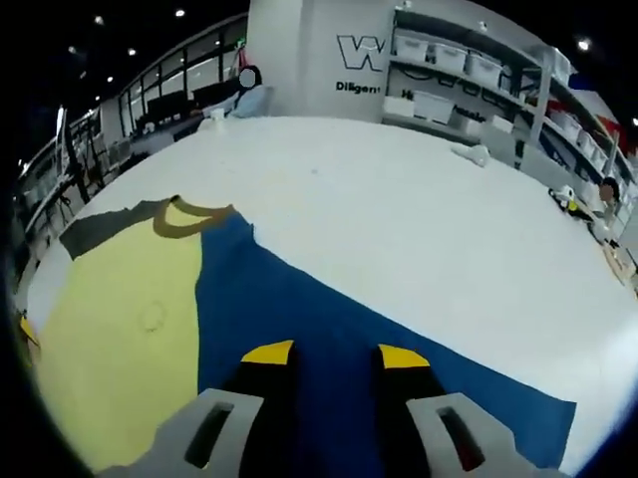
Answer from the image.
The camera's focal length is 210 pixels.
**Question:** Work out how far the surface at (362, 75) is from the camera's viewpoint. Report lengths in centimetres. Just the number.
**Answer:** 173.4

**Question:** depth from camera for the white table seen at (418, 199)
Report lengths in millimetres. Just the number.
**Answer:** 271

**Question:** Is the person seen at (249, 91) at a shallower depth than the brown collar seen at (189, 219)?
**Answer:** no

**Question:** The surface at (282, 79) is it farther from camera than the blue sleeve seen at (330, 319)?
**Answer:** yes

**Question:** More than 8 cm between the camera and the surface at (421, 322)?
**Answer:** yes

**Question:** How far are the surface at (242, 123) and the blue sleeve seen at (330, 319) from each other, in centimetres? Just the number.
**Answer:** 88.3

